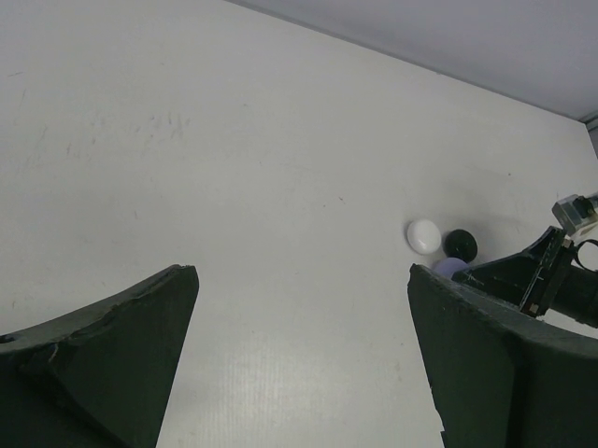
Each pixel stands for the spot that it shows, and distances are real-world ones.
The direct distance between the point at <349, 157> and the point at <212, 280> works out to 10.1 inches.
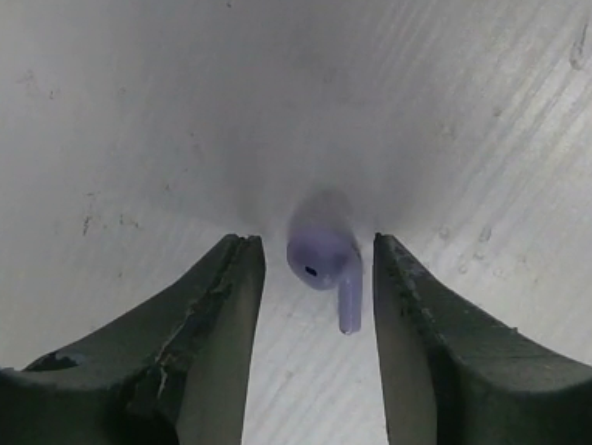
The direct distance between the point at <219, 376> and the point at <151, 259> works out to 2.9 inches.
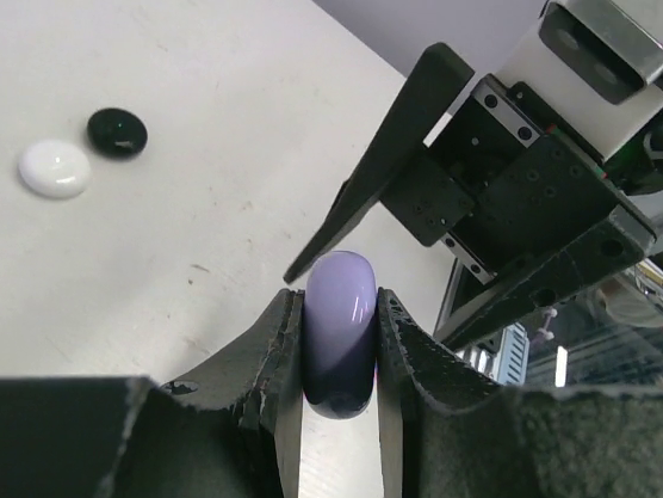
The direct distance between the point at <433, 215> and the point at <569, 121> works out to 3.1 inches.
